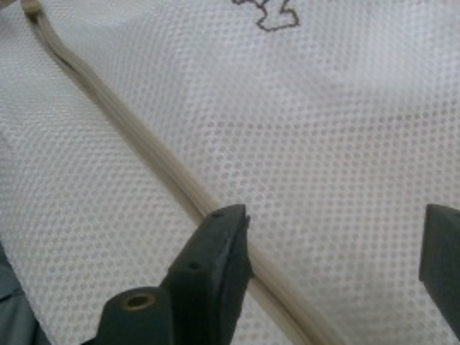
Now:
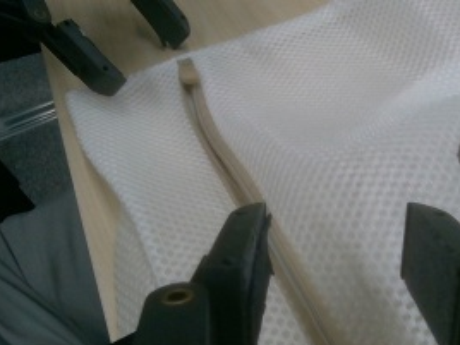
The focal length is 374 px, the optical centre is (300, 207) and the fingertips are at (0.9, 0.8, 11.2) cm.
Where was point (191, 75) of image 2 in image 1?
[32, 4]
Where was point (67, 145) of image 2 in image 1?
out of view
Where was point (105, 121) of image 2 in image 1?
out of view
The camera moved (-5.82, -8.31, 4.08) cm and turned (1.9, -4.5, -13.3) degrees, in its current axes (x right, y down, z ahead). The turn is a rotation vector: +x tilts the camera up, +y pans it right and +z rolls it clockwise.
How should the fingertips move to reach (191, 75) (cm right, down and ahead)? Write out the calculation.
Match in image 1: (32, 4)
Lens distortion: small
Without the rotation = (32, 4) rotated by (-1.9, 4.5, 13.3) degrees = (126, -21)
Disparity in y = -21 - 75 = -96 px
Pixels from centre = -21 - 207 = -228 px
Depth = (focal length · move down - pixels from centre · move ahead) / disparity = (374 · (-8.31) - (-228) · 4.08) / (-96) = (-3107.94 - (-930.24)) / (-96) = -2177.7 / (-96) = 22.7 cm
Right of the camera = (x - centre x) · depth / focal length = (191 - 300) · 22.7 / 374 = -6.6 cm
Down from the camera = (y - centre y) · depth / focal length = (75 - 207) · 22.7 / 374 = -8.0 cm
Offset = (right, down, depth) - fingertips = (-6.6, -8.0, 22.7) - (0.9, 0.8, 11.2) = (-7.5, -8.8, 11.5) cm
Between the fingers? no
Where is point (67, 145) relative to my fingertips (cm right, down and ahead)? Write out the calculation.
Match in image 1: out of view, so can't triangulate
Depth by eye ≈ 22.1 cm
Right of the camera = (x - centre x) · depth / focal length = (67 - 300) · 22.1 / 374 = -13.8 cm
Down from the camera = (y - centre y) · depth / focal length = (145 - 207) · 22.1 / 374 = -3.7 cm
Offset = (right, down, depth) - fingertips = (-13.8, -3.7, 22.1) - (0.9, 0.8, 11.2) = (-14.7, -4.5, 10.9) cm
Between the fingers? no
